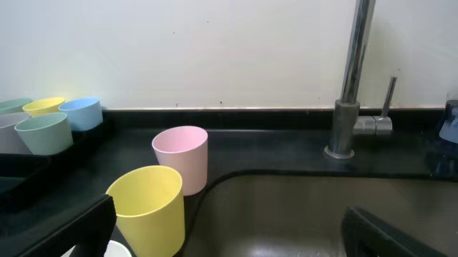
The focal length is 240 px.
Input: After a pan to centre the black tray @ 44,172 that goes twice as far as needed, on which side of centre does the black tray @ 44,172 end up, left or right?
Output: Right
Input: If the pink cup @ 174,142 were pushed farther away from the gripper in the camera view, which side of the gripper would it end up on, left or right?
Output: Left
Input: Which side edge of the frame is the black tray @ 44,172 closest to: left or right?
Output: Left
